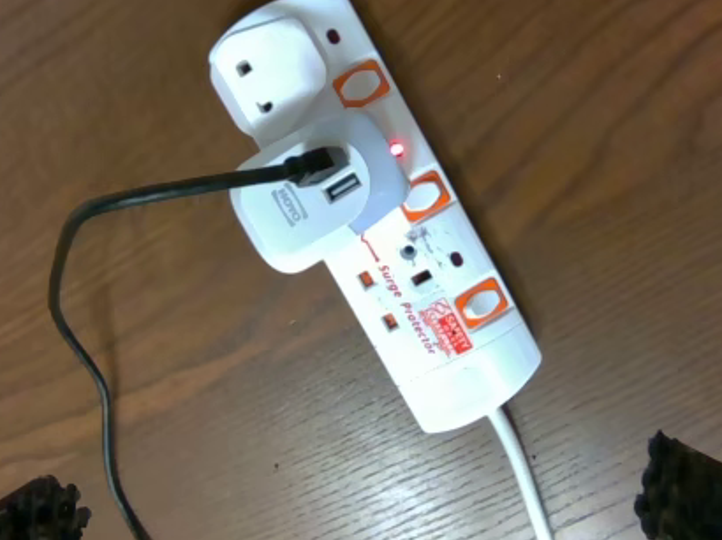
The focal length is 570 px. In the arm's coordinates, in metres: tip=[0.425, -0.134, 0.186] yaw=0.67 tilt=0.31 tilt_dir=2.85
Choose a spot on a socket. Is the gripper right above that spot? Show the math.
Socket: at (437, 319)
Going straight down, the gripper lands at: (404, 311)
Error right in the picture ≈ 0.015 m
Error up in the picture ≈ -0.003 m
Picture right, in the arm's axes = (cos(yaw), sin(yaw)) = (cos(0.67), sin(0.67)) = (0.784, 0.621)
Picture up, in the arm's axes = (-sin(yaw), cos(yaw)) = (-0.621, 0.784)
Move = error right × picture right + error up × picture up = 0.015 × (0.784, 0.621) + (-0.003) × (-0.621, 0.784) = (0.014, 0.007) m
Goal = tip + move = (0.425, -0.134) + (0.014, 0.007) = (0.439, -0.127) m
Distance to move = √(0.014² + 0.007²) = 0.016 m
Lined up (within 0.02 m)? 0.016 < 0.02, so yes
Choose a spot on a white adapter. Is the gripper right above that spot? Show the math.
White adapter: at (296, 213)
Going straight down, the gripper lands at: (404, 311)
Error right in the picture ≈ -0.041 m
Error up in the picture ≈ 0.044 m
Picture right, in the arm's axes = (cos(yaw), sin(yaw)) = (cos(0.67), sin(0.67)) = (0.784, 0.621)
Picture up, in the arm's axes = (-sin(yaw), cos(yaw)) = (-0.621, 0.784)
Move = error right × picture right + error up × picture up = -0.041 × (0.784, 0.621) + 0.044 × (-0.621, 0.784) = (-0.059, 0.009) m
Goal = tip + move = (0.425, -0.134) + (-0.059, 0.009) = (0.366, -0.125) m
Distance to move = √((-0.059)² + 0.009²) = 0.060 m
Lined up (within 0.02 m)? 0.060 ≥ 0.02, so no
